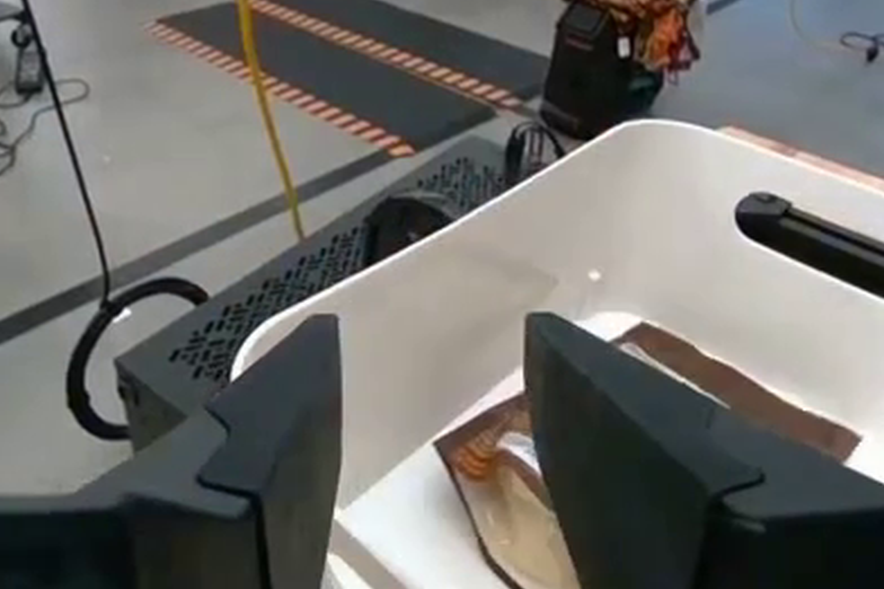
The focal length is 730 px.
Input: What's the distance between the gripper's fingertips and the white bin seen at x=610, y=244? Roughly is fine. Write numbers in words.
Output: seventeen centimetres
